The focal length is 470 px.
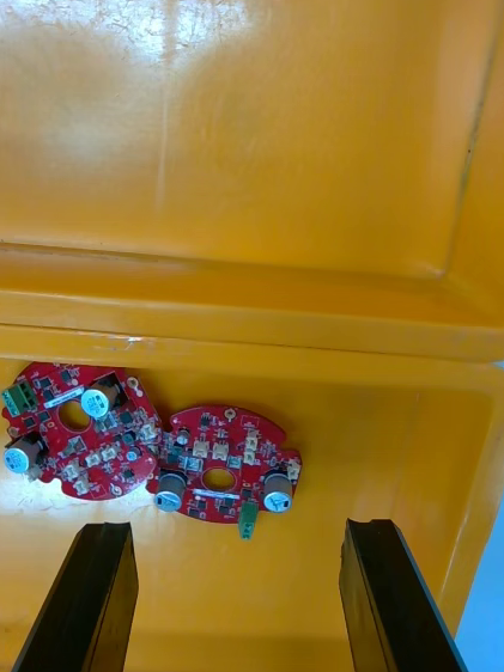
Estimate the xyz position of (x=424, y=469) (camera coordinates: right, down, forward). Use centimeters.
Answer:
(9.9, 7.6, 27.4)

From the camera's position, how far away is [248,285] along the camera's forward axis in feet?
0.71

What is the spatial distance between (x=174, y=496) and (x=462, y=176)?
0.23 meters

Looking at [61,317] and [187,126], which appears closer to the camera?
[61,317]

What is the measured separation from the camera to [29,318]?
0.18 meters

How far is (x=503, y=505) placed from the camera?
306 mm

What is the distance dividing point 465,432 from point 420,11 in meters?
0.20

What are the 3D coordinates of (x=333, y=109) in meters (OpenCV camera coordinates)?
(0.039, -0.110, 0.222)

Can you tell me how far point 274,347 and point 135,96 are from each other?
0.14 metres

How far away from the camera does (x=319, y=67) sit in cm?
21.6

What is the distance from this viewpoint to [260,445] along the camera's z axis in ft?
0.89

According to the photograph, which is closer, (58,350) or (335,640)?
(58,350)

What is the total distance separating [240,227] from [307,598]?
0.26m

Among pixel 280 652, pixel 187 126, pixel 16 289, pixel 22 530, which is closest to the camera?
pixel 16 289

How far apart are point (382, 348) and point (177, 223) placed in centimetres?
11.9

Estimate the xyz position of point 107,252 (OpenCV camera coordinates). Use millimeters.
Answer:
(-75, -43, 240)

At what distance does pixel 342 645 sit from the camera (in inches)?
13.43

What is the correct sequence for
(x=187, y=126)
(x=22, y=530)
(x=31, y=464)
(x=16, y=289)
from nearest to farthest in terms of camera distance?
(x=16, y=289) < (x=187, y=126) < (x=31, y=464) < (x=22, y=530)

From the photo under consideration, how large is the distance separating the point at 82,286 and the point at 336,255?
0.423ft

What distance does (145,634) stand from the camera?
33.5 centimetres

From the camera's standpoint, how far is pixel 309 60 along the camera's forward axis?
21.4 centimetres

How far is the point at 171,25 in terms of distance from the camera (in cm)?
20.7

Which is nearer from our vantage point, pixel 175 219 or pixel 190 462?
pixel 175 219
